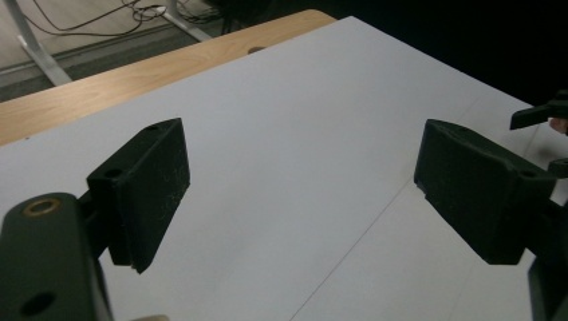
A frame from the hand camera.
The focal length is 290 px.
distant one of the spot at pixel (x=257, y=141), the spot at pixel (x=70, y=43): The spot at pixel (x=70, y=43).
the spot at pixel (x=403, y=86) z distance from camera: 471 mm.
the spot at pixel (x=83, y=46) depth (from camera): 1614 mm.
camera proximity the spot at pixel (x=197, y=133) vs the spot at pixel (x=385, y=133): The spot at pixel (x=197, y=133).
